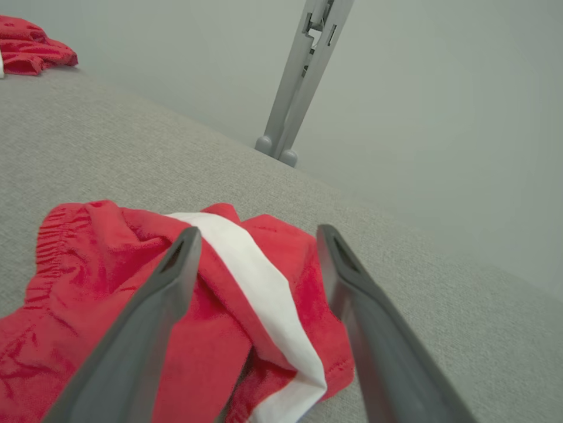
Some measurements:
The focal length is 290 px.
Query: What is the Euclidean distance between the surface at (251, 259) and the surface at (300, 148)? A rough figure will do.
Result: 574 millimeters.
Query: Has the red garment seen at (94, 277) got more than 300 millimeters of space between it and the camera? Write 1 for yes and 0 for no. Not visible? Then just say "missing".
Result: 0.
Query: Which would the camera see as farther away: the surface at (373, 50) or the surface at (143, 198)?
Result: The surface at (373, 50).
